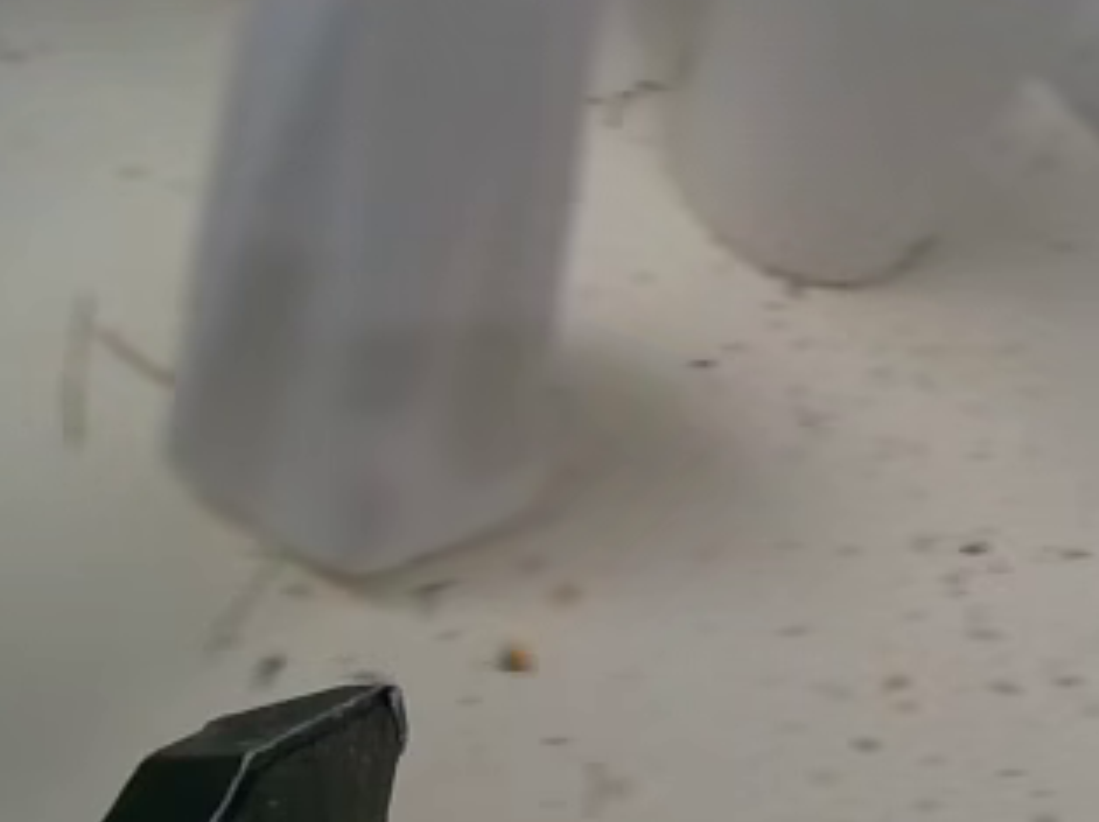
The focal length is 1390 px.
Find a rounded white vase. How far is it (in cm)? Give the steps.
Location: (390, 201)
Edges: (217, 142), (572, 187)
Size in the image = sqrt((572 - 217)**2 + (187 - 142)**2) = 358 px
True size ~ 5.4 cm
Distance from the camera = focal length * true size / size in the image = 1390 * 5.4 / 358 = 21.0 cm
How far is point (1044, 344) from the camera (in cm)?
39.3
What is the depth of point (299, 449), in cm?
25.2
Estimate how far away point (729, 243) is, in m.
0.367
